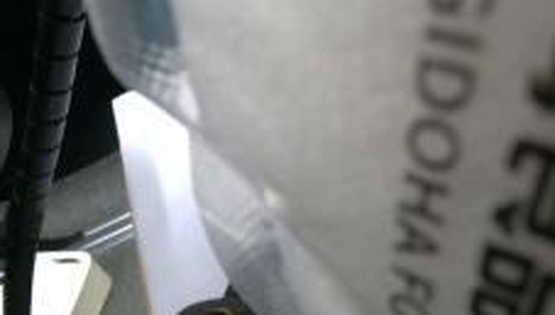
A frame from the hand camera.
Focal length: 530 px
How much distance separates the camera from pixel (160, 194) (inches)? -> 11.9 in
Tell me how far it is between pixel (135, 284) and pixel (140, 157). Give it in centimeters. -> 95.8 cm
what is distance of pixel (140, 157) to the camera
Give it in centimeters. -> 33.1 cm
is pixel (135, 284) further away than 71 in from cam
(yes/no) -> no
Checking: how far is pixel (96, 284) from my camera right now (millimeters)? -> 1186 mm
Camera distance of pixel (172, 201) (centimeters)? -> 29.6 cm
